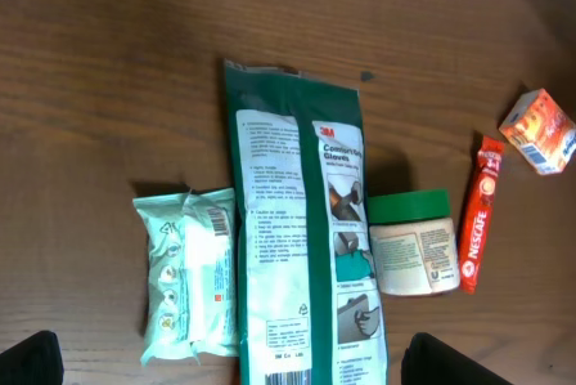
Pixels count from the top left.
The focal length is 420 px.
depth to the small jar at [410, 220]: 33 centimeters
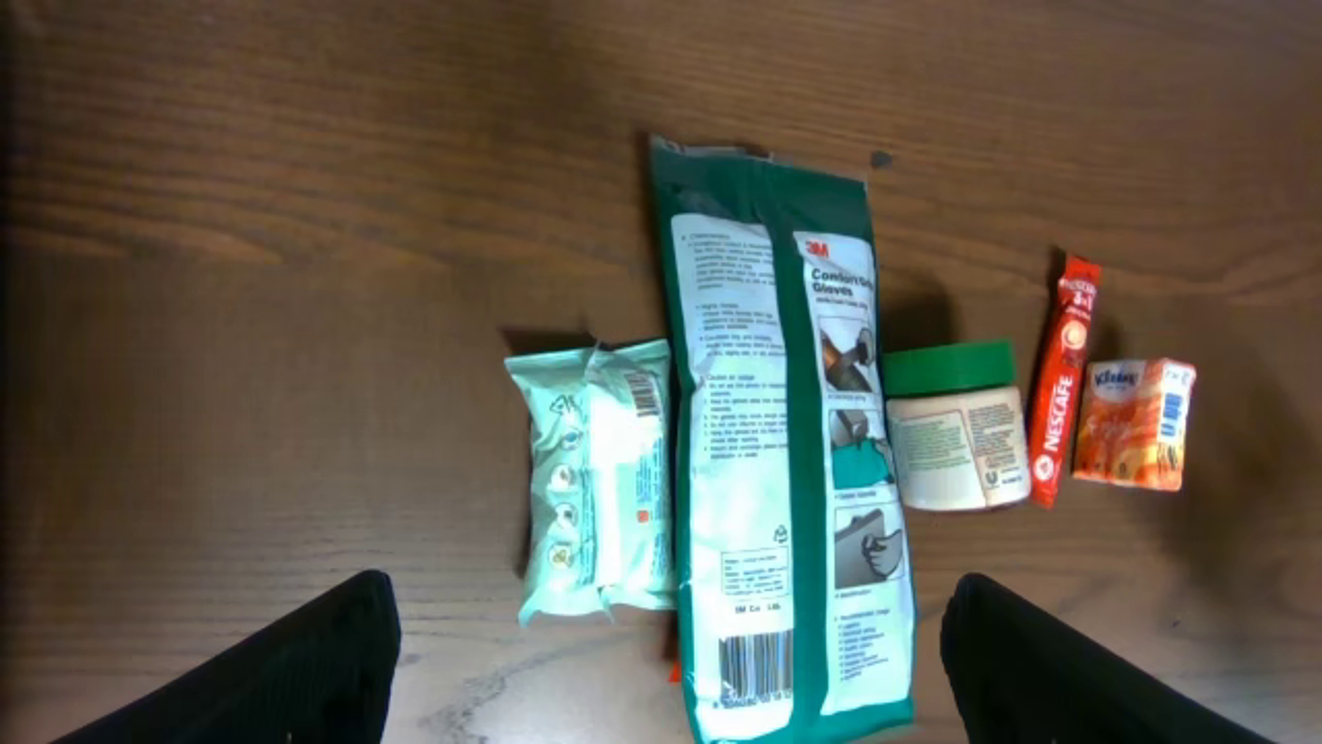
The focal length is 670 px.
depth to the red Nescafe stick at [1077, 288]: 41 centimeters
